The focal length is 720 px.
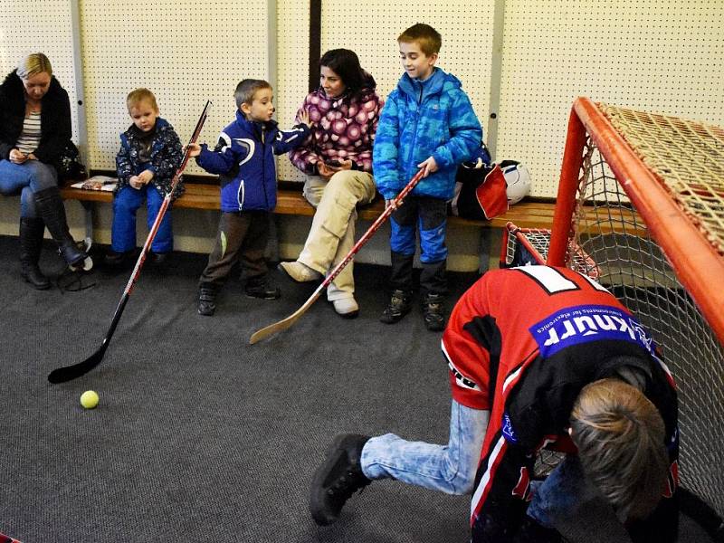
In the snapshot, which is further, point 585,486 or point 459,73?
point 459,73

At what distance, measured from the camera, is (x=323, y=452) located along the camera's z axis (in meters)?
2.19

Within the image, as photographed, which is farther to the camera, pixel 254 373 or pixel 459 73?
pixel 459 73

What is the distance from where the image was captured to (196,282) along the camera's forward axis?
11.9 feet

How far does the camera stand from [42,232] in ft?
11.8

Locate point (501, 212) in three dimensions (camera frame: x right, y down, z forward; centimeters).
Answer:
(63, -27, 327)

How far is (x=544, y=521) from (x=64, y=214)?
286 centimetres

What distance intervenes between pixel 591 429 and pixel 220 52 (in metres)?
3.19

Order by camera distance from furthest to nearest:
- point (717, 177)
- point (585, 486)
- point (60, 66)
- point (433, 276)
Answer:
point (60, 66), point (433, 276), point (585, 486), point (717, 177)

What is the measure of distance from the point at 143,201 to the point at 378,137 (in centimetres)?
132

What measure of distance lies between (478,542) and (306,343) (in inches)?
66.9

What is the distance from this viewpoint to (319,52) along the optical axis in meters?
3.66

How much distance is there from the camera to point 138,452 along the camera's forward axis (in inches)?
85.0

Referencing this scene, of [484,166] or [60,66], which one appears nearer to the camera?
[484,166]

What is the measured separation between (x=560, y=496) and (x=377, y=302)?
187 centimetres

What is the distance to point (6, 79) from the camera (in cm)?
351

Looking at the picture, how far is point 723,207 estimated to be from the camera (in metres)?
0.90

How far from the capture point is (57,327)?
3.03 metres

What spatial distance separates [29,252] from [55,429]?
5.12 ft

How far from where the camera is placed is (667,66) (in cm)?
338

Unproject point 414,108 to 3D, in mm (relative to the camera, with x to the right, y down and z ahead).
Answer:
(221, -695, 3062)

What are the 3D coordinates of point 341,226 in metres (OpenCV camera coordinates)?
(-0.09, -0.20, 3.28)

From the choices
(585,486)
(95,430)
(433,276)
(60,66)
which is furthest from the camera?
(60,66)
